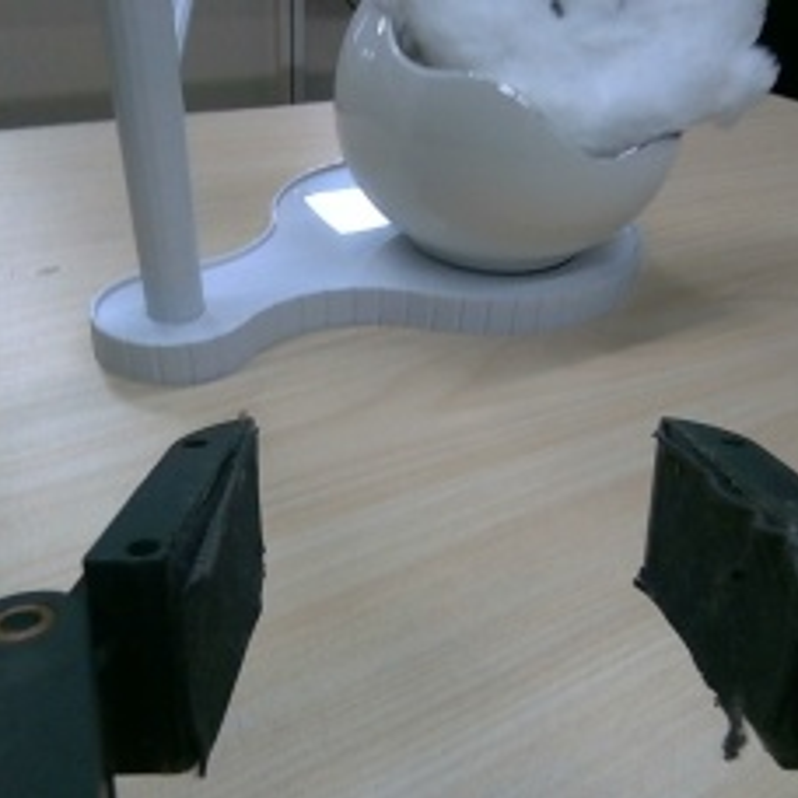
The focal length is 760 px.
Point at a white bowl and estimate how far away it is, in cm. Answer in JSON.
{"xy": [498, 197], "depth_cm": 25.5}
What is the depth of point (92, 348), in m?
0.262
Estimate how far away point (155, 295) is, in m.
0.249
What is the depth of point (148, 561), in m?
0.067
